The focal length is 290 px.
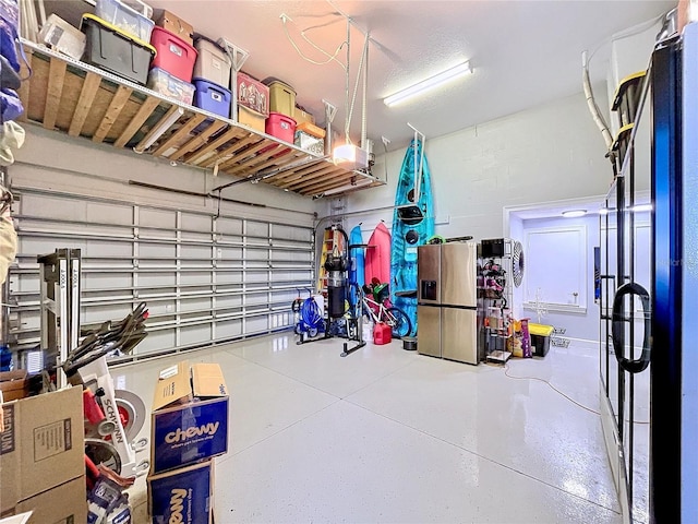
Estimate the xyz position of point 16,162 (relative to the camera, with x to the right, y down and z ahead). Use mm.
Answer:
(-3816, -1147, 3326)

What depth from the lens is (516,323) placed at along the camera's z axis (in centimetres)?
436

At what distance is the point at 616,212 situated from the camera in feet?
6.69

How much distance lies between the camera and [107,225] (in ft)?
13.0

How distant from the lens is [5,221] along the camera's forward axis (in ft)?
3.82

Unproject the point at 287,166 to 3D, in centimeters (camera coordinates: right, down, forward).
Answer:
(-96, -149, 452)

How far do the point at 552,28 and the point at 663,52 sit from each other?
9.98ft

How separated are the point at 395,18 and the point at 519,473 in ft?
12.8

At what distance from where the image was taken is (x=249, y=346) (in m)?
4.94

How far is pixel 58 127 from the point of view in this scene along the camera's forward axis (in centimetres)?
350

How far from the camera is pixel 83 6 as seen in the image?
2.62m

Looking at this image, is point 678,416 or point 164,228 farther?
point 164,228

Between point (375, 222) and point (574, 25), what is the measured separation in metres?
3.91

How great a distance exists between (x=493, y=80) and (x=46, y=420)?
5.02 metres

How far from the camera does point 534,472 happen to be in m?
1.88

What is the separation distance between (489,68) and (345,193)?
3494mm

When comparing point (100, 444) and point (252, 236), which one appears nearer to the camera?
point (100, 444)

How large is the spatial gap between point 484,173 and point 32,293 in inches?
253

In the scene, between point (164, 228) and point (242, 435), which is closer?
point (242, 435)

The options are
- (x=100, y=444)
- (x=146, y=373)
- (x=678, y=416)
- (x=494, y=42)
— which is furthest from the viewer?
(x=146, y=373)

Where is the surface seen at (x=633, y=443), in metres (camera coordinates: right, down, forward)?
(1.33, 0.85, 1.36)

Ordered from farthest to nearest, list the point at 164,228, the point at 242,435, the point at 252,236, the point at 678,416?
the point at 252,236, the point at 164,228, the point at 242,435, the point at 678,416

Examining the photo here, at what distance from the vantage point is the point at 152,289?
442 centimetres
